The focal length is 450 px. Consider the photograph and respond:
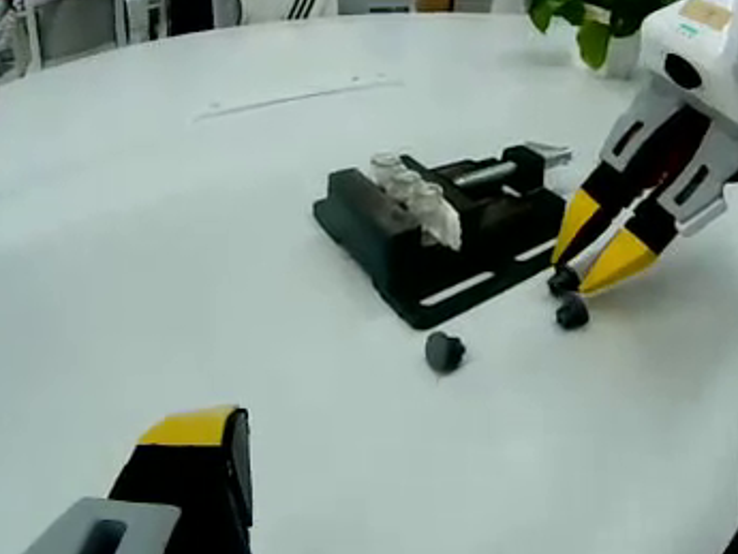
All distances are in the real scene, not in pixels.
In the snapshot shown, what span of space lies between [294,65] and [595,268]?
0.586 meters

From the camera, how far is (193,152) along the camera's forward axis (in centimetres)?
40.9

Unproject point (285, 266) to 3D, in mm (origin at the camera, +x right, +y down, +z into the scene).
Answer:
(-52, -6, 281)

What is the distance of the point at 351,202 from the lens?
261 millimetres

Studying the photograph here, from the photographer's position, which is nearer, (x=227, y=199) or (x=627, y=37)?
(x=227, y=199)

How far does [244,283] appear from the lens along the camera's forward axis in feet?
0.881

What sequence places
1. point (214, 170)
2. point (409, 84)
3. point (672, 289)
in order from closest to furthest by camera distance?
point (672, 289), point (214, 170), point (409, 84)

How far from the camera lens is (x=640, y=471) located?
161 mm

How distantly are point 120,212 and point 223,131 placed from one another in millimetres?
163

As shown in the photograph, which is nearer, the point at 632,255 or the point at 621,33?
the point at 632,255

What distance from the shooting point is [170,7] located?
1.901m

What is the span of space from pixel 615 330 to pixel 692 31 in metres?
0.168

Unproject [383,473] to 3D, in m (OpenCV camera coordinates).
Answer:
(0.002, 0.081, 0.176)

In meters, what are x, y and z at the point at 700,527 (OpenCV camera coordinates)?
(0.129, 0.115, 0.133)

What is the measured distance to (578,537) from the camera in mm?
144

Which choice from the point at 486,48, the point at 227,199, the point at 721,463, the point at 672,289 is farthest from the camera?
the point at 486,48

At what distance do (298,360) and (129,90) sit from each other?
0.587 metres

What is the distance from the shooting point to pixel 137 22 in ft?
7.182

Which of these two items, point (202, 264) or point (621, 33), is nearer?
point (202, 264)

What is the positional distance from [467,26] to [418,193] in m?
0.993

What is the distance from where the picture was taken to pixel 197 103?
51.8 cm

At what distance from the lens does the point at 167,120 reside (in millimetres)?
480

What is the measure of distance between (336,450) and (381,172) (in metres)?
0.162
